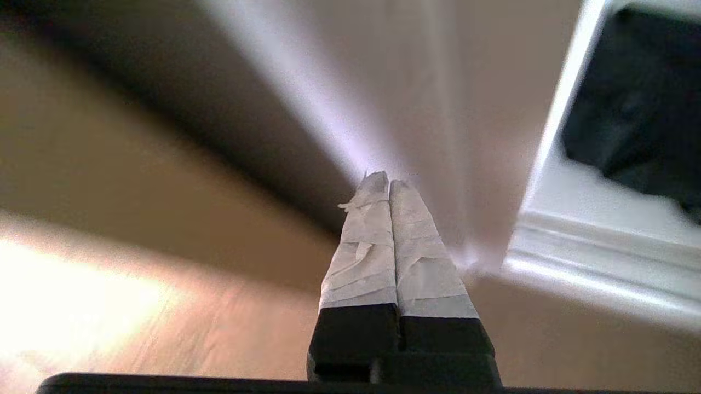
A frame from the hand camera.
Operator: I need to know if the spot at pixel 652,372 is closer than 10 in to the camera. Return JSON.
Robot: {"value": false}
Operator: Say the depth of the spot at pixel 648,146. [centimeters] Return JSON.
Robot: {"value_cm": 48.0}
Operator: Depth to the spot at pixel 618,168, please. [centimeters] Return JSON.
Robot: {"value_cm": 50.8}
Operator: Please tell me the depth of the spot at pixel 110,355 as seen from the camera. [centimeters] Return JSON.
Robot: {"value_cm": 86.3}
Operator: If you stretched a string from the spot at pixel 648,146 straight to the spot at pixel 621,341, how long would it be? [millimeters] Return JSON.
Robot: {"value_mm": 309}
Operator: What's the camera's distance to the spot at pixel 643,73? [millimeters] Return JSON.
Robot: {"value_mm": 481}
